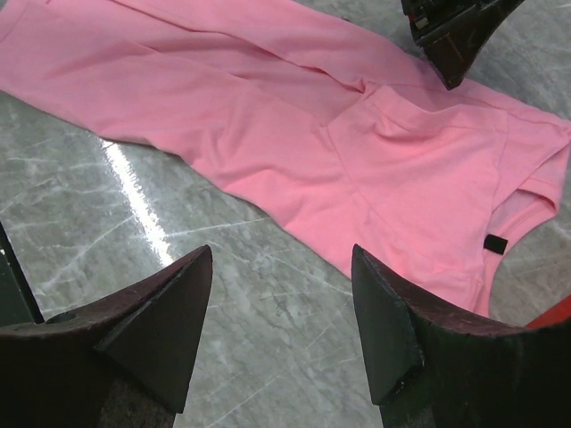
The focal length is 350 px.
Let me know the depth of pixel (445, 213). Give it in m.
0.351
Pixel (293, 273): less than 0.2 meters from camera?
Nope
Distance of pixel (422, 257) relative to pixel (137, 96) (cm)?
33.6
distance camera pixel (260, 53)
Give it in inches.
14.9
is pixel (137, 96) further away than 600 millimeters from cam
Nope
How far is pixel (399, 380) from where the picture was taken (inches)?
3.2
